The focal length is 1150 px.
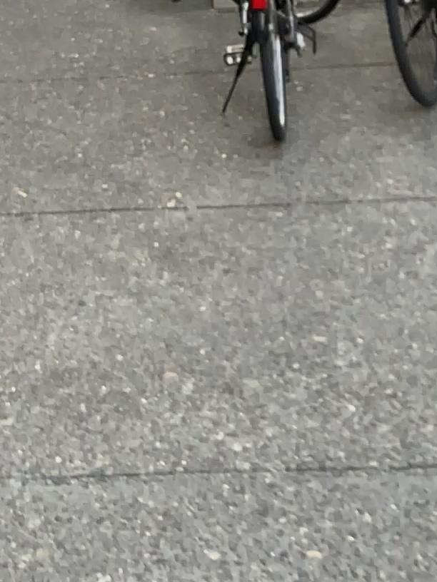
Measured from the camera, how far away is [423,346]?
2.55m

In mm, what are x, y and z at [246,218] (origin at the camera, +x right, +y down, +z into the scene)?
(76, -195, 3091)

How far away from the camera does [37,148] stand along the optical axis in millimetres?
3560

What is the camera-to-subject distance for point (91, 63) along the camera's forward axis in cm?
428

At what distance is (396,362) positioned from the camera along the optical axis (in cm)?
250

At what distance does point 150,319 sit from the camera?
268cm

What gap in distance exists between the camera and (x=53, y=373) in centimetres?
251

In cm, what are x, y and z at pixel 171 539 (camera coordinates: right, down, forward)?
(-8, 43, 207)

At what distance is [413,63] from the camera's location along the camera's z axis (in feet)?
13.3

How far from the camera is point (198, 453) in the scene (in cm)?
227

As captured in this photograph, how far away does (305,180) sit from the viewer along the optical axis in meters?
3.28
